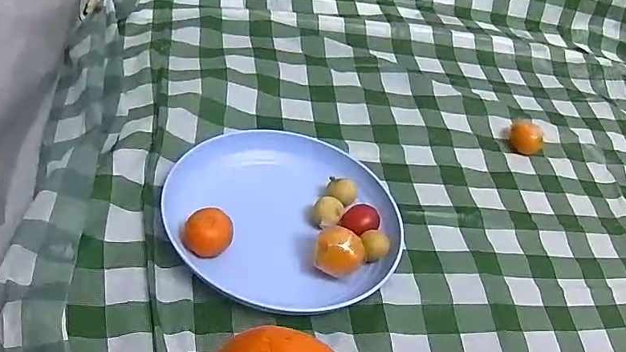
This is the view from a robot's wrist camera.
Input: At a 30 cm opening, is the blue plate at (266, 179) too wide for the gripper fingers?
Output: no
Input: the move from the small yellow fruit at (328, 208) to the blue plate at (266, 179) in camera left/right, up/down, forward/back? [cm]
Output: 5.2 left, 2.6 up and 3.0 forward
